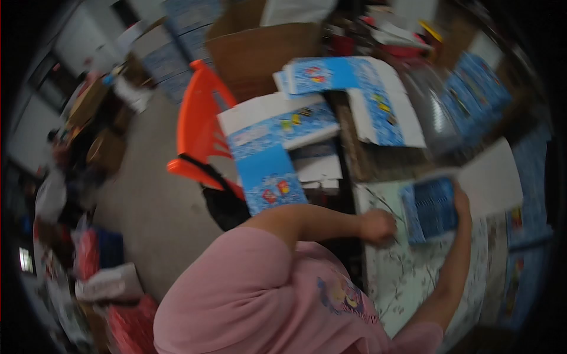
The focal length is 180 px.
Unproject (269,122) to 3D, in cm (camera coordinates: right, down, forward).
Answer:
(-4.0, -19.0, 55.4)

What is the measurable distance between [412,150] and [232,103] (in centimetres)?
69.3

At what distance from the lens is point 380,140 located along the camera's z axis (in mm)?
419

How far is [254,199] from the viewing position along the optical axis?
1.854 feet

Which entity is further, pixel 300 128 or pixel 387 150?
pixel 300 128

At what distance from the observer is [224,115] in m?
0.552

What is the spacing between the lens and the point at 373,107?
1.468 ft

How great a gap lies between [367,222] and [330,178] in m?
0.249

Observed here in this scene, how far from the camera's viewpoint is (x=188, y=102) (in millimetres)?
449

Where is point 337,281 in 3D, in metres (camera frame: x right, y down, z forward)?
(0.089, 0.158, 0.252)

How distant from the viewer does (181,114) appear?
42.6 cm

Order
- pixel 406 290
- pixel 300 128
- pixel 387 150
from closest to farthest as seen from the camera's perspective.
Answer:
pixel 406 290 < pixel 387 150 < pixel 300 128

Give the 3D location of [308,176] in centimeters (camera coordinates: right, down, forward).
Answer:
(9.2, -2.1, 61.6)

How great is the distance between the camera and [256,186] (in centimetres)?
55.8

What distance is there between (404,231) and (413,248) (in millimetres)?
63

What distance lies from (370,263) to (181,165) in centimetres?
50.9

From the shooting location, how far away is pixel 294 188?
0.569 m

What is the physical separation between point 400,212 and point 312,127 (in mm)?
376

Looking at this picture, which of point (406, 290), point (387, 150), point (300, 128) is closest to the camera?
point (406, 290)

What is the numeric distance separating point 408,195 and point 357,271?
0.308 m

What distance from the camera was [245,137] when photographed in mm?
541

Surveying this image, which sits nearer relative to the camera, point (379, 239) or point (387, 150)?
point (379, 239)
